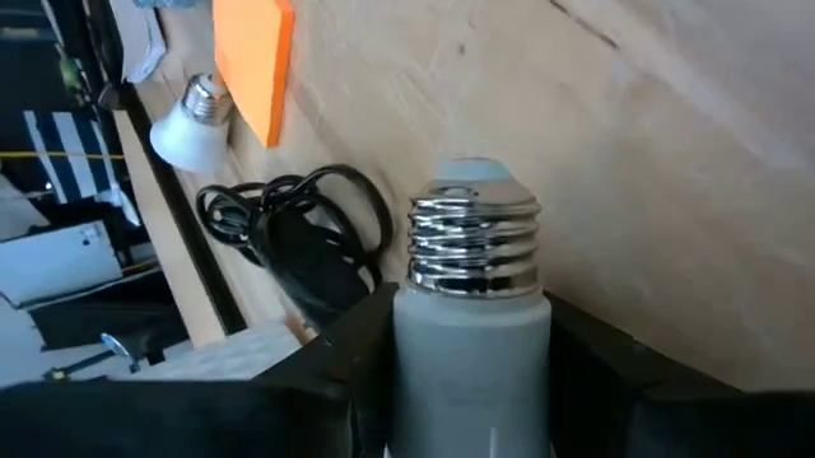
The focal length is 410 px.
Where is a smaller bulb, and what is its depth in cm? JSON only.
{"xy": [191, 125], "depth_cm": 25.4}
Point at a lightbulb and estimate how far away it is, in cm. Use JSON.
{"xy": [471, 317], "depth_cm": 7.4}
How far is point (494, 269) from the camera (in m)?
0.076
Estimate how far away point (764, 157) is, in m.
0.069
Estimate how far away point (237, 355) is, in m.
0.256
